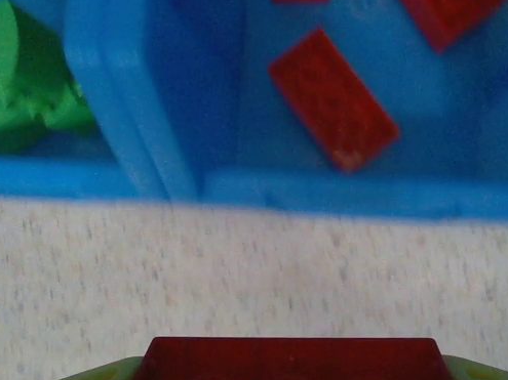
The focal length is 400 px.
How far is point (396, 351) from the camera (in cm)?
8.5
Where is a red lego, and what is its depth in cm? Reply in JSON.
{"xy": [314, 77], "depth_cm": 18.8}
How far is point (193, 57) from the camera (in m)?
0.14
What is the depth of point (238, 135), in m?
0.21
